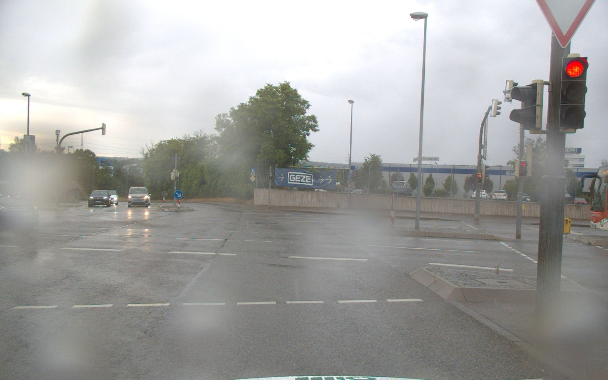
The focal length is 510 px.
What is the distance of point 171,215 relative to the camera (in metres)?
30.2

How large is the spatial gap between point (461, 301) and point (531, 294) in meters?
1.09

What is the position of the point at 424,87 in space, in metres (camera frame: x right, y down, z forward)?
(4.47, -3.68, 19.87)

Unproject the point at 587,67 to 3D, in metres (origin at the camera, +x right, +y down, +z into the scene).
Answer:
(3.31, -1.35, 6.07)

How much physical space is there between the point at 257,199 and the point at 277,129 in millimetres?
6634

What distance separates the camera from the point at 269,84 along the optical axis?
49.2 meters

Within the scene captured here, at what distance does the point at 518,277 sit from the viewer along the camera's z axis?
8.65 metres

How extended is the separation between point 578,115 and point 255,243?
10.1 m

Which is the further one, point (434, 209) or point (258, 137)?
point (258, 137)

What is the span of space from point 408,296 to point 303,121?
43.4m

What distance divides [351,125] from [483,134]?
36.0ft

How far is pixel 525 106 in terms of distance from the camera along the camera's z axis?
650cm

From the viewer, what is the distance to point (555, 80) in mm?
6350

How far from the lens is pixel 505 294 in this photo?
7.39 m

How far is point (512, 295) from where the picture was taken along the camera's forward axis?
7419 millimetres

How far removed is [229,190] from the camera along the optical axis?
62.0 metres

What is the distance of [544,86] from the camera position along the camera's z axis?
624 centimetres

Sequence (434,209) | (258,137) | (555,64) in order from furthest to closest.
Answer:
(258,137), (434,209), (555,64)

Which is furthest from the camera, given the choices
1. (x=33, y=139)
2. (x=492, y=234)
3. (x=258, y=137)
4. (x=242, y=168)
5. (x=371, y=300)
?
(x=242, y=168)

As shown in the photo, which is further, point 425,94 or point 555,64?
point 425,94

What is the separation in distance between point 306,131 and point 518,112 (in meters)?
45.2

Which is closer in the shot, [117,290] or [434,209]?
[117,290]

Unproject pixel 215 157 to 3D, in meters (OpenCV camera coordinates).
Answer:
(-13.16, -4.00, 72.03)
